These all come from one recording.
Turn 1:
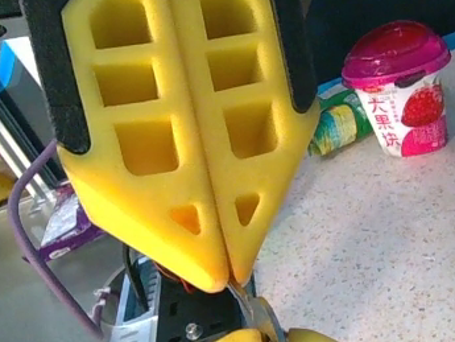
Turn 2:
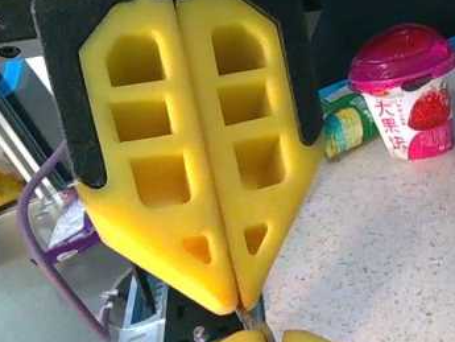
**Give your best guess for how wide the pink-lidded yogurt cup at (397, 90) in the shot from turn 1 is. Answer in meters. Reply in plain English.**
In reality, the pink-lidded yogurt cup at (397, 90) in the shot from turn 1 is 0.09 m wide.

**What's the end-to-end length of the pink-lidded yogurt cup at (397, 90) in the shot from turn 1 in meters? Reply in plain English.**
The length of the pink-lidded yogurt cup at (397, 90) in the shot from turn 1 is about 0.13 m.

